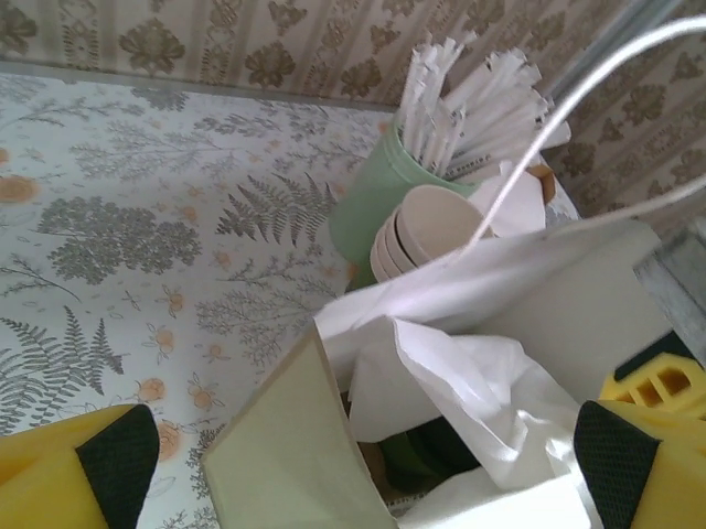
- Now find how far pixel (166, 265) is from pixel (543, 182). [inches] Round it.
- Around 22 inches.
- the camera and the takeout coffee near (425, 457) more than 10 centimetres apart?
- Yes.
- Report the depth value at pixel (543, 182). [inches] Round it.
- Around 27 inches.
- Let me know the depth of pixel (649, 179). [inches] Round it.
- Around 28 inches.
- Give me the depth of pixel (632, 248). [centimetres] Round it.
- Around 24 centimetres.
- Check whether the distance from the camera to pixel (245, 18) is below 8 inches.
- No.
